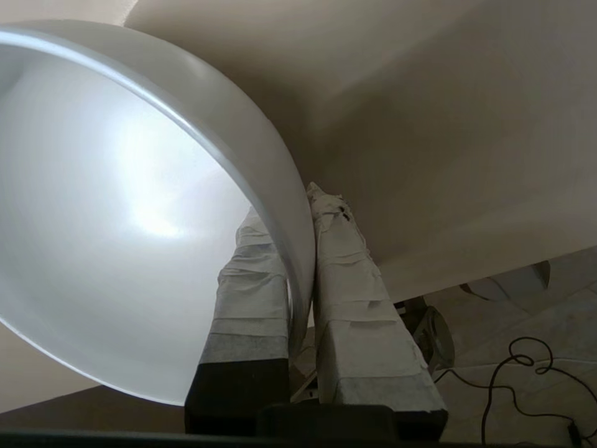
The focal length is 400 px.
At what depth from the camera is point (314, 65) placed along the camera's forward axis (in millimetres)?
123

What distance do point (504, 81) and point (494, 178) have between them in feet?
0.101

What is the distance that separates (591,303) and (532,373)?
333 millimetres

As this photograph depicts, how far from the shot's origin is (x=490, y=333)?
1305 millimetres

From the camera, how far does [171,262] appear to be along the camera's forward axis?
182 mm

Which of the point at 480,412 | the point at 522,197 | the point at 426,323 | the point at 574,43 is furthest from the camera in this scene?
the point at 480,412

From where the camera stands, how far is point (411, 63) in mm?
117

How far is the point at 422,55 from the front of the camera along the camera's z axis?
4.52 inches

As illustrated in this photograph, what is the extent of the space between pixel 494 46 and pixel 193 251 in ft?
0.452

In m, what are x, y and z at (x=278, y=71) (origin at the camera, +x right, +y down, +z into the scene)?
(-0.007, -0.049, 0.128)

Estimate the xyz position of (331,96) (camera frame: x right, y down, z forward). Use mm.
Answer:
(10, -40, 128)

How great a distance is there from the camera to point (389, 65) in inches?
4.66

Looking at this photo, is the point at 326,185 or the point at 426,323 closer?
the point at 326,185

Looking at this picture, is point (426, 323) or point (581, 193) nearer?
point (581, 193)

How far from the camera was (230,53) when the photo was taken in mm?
129

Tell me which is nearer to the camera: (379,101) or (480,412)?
(379,101)

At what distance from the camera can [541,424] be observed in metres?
1.473

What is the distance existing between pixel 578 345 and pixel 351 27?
145.6 centimetres

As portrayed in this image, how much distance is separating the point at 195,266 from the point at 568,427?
1749 mm

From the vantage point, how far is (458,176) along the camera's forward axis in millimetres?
135

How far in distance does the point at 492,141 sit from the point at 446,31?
36 mm

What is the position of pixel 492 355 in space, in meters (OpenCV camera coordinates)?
(0.630, 0.431, 1.356)

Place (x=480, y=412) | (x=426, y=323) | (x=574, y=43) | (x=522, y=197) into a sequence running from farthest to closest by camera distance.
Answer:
1. (x=480, y=412)
2. (x=426, y=323)
3. (x=522, y=197)
4. (x=574, y=43)
